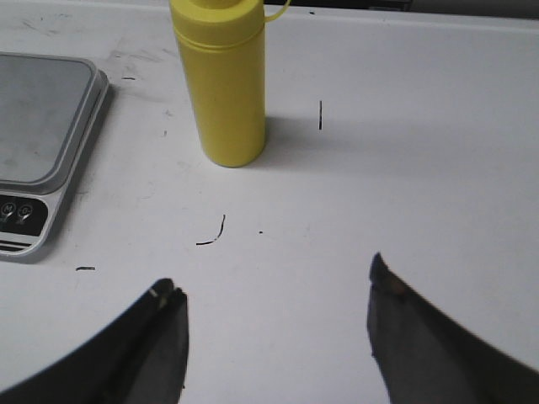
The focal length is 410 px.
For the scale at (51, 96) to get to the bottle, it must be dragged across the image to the right.
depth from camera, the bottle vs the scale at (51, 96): closer
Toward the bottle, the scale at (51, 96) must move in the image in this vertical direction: up.
